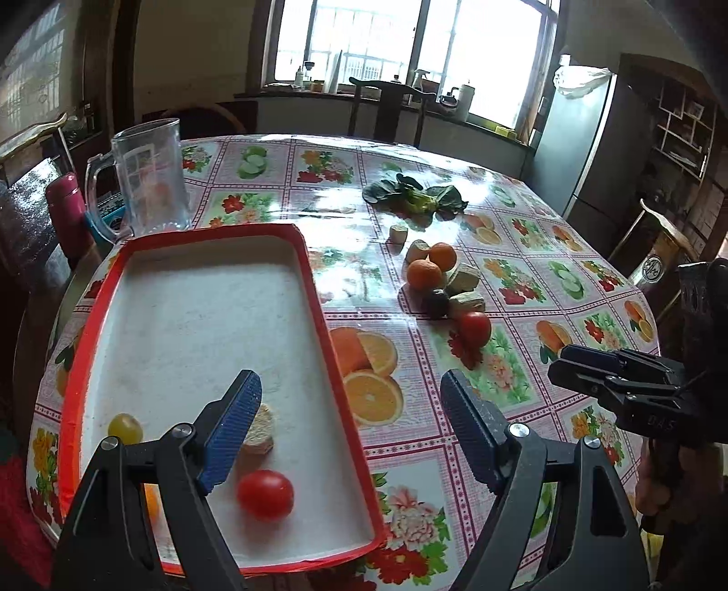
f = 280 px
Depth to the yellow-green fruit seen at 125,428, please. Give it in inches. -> It's roughly 4.8 in from the lens.
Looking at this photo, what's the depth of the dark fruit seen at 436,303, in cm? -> The dark fruit seen at 436,303 sits about 25.9 cm away.
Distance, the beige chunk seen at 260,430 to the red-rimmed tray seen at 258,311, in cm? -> Around 12.0 cm.
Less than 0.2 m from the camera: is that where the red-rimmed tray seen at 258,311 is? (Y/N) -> N
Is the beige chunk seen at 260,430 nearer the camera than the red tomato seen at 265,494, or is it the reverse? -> It looks like the red tomato is nearer.
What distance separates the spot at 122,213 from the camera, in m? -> Looks like 0.281 m.
